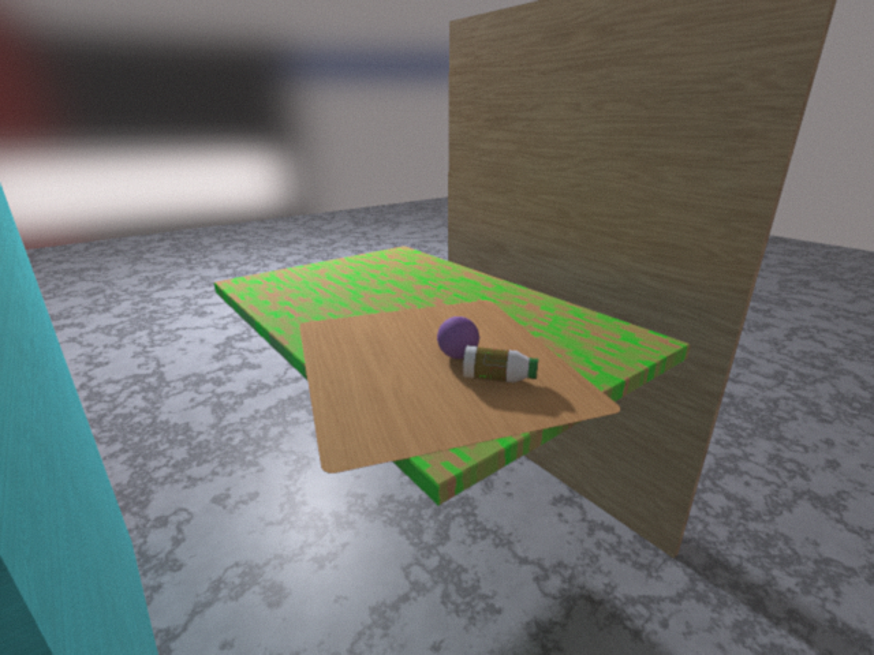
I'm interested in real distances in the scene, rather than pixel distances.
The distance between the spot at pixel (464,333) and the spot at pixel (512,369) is 0.10 meters.
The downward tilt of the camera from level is 24°.
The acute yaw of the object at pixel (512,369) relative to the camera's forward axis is 77°.
